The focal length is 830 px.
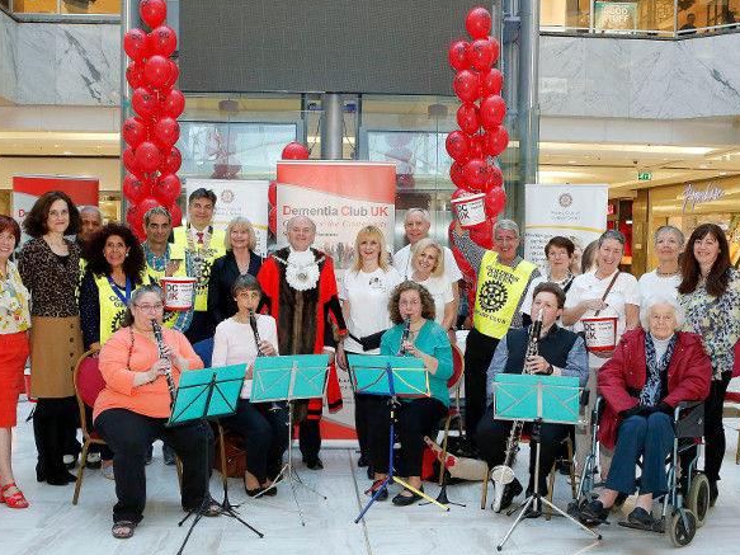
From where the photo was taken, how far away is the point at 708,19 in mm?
13275

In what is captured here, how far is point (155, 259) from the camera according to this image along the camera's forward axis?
5.12 meters

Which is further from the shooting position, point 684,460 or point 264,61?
point 264,61

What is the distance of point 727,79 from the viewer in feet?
42.3

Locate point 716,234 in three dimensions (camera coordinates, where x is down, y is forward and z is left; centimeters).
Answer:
(-23, 433, -182)

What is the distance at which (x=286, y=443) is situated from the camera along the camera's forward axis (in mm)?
4825

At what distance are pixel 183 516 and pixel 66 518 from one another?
23.4 inches

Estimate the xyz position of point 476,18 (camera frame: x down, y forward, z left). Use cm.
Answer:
(-231, 736, -95)

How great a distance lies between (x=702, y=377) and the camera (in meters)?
4.10

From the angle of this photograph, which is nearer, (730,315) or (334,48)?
(730,315)

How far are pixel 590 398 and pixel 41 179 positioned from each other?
574cm

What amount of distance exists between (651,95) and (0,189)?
12.8 m

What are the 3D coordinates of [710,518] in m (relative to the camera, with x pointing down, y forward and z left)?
(1.29, 4.42, -1.82)

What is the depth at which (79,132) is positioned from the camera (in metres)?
13.5

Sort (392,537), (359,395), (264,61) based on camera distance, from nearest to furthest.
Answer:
1. (392,537)
2. (359,395)
3. (264,61)

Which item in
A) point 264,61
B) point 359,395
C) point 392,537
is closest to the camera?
point 392,537

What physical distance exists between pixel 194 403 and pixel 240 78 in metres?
4.83

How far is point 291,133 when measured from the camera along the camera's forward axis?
27.6ft

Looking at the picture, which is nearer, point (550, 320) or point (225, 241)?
point (550, 320)

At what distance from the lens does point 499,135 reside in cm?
736

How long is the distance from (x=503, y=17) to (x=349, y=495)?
590cm

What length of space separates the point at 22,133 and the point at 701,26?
37.7ft

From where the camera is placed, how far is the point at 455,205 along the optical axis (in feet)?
20.0
